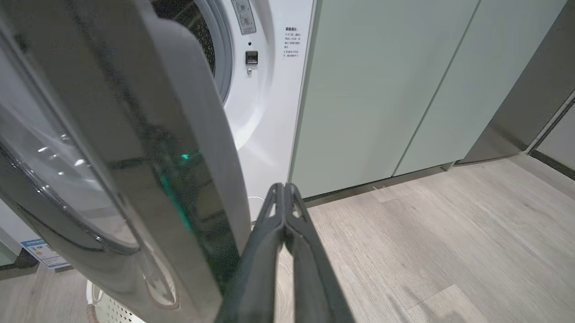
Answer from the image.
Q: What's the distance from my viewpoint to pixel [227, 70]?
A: 36.5cm
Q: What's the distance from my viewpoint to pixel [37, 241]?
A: 43.0cm
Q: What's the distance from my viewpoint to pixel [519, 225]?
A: 78.5cm
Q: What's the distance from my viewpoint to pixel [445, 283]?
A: 59.9cm
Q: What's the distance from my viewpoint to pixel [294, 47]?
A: 36.8cm
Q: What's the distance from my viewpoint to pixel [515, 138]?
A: 105.7cm
